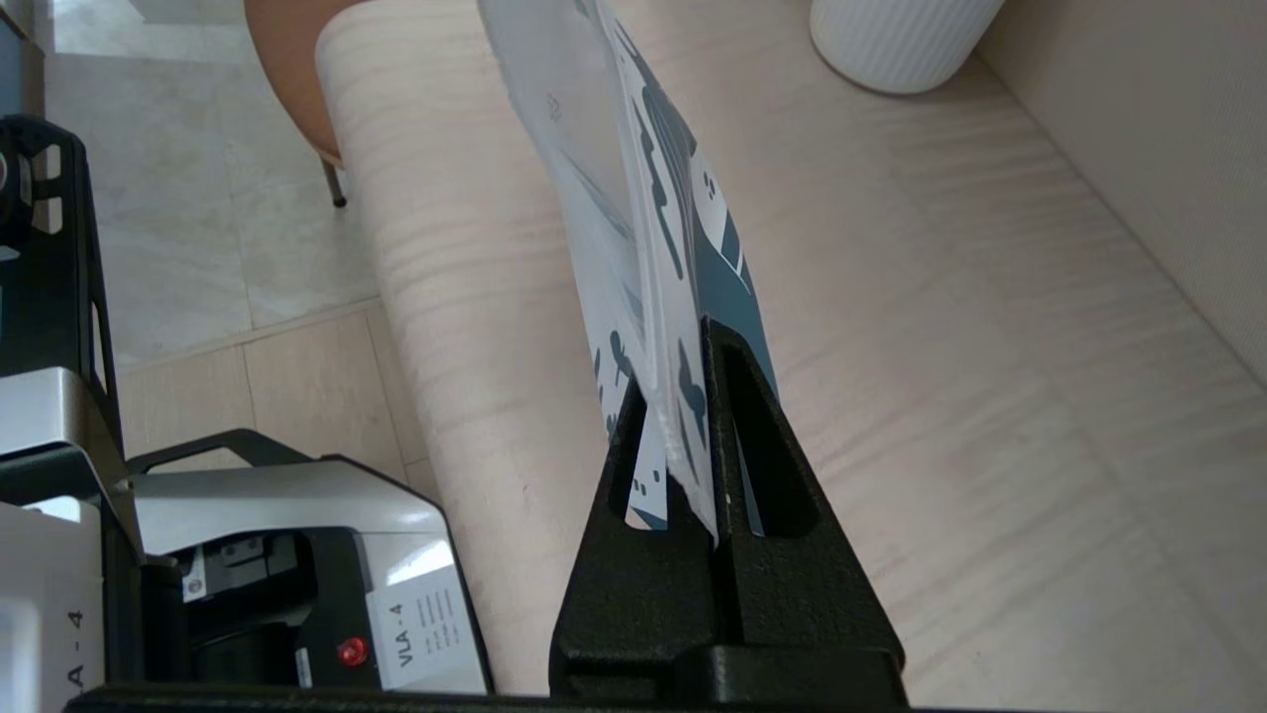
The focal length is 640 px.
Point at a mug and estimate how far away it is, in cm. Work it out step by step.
Location: (895, 40)
Edge pixels: (816, 47), (974, 47)
Apparent size = 974 − 816 = 158 px
Actual size ≈ 8.1 cm
Depth = focal length × actual size ÷ apparent size = 640 × 8.1 ÷ 158 = 32.8 cm
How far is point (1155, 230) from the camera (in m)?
0.318
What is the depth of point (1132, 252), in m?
0.323
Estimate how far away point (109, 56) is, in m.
1.337
